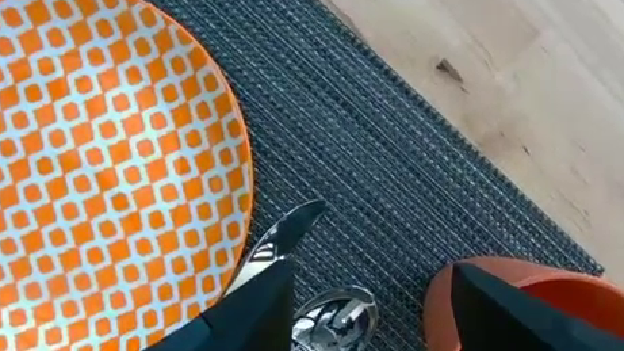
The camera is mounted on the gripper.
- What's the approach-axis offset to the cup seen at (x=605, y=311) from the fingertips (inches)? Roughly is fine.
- Approx. 2 inches
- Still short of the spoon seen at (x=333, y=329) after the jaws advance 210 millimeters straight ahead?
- No
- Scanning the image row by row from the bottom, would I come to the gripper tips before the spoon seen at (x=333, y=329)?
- No
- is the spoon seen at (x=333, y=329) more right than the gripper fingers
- No
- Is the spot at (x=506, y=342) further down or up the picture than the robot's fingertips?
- Down
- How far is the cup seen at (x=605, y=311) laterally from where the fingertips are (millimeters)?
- 92 millimeters right
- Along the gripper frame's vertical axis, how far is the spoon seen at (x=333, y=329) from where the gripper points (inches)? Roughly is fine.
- 4 inches down
